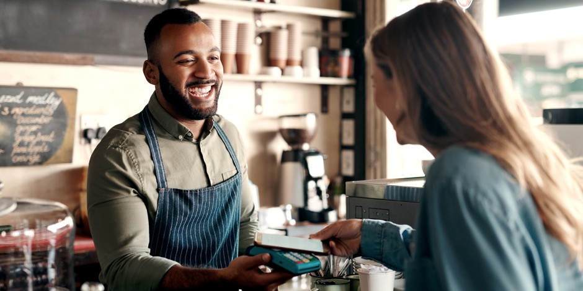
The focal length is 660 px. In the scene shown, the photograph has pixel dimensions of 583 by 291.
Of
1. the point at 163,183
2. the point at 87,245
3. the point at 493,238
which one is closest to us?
the point at 493,238

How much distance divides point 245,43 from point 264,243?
260 cm

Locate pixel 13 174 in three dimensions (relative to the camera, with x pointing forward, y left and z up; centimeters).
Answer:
(332, 139, -15)

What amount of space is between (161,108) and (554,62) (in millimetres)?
6210

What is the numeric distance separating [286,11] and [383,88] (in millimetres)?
3086

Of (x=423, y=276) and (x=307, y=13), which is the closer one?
(x=423, y=276)

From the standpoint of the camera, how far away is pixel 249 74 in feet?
13.3

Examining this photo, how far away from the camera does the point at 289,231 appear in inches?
153

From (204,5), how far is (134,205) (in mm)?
2353

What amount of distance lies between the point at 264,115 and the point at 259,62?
0.35m

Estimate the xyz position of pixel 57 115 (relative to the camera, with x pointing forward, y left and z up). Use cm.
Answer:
(344, 122, 16)

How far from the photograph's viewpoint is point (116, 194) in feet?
5.86

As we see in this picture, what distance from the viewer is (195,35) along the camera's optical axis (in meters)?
2.05

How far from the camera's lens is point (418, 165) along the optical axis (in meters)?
4.57

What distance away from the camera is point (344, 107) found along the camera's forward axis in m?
4.70

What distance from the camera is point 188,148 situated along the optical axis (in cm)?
204

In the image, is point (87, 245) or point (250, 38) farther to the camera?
point (250, 38)

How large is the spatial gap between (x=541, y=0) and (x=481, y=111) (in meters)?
3.20

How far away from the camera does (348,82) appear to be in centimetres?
450

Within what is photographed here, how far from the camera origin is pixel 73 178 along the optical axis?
3.53 meters

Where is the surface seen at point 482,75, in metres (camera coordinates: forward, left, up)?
(1.06, -0.30, 0.11)

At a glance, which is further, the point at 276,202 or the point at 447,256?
the point at 276,202

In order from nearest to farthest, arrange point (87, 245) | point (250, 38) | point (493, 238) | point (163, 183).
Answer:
point (493, 238)
point (163, 183)
point (87, 245)
point (250, 38)
